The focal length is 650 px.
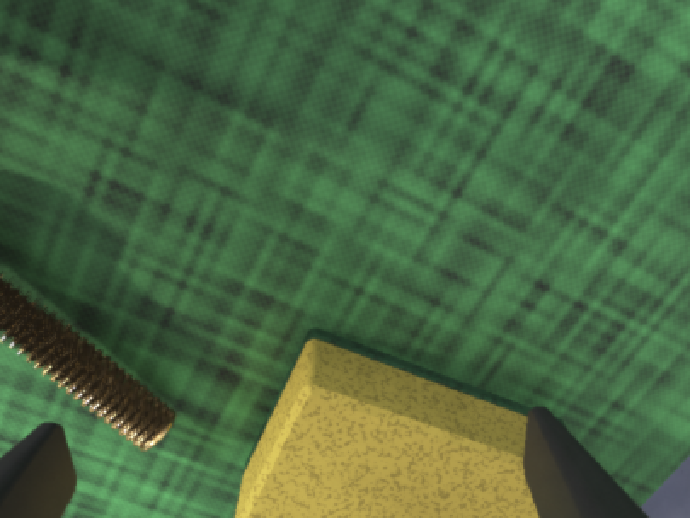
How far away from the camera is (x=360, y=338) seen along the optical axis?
20.2 centimetres

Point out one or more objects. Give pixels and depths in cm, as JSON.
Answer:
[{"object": "sponge", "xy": [392, 476], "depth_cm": 18.1}]

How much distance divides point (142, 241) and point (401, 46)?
3.54 inches

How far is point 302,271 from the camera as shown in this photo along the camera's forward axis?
193 mm

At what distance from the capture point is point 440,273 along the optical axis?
0.634 feet

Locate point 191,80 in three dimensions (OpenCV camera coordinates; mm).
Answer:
(-39, -45, 172)

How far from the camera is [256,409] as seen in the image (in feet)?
0.70

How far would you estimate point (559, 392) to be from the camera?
21.0cm

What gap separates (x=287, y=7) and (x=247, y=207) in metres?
0.05

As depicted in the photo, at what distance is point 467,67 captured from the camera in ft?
0.56

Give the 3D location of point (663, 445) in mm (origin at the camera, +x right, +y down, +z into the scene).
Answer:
(113, 66, 219)

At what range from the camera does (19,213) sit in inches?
7.32

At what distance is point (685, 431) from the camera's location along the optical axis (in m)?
0.22
